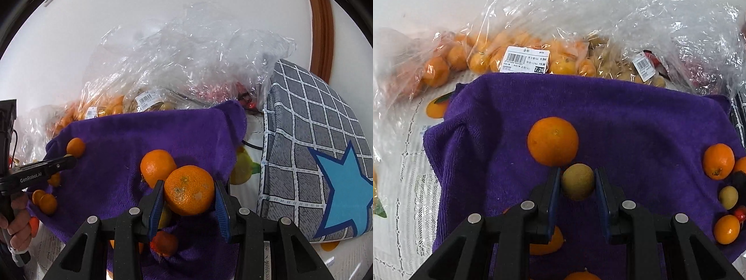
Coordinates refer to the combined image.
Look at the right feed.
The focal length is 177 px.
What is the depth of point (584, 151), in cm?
15.7
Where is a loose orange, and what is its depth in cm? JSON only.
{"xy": [553, 141], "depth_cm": 12.6}
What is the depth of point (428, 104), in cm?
15.3
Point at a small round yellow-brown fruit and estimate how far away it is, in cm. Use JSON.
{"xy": [578, 182], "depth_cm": 10.4}
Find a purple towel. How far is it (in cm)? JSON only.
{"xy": [637, 128], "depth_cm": 18.6}
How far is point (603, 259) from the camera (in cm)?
10.2
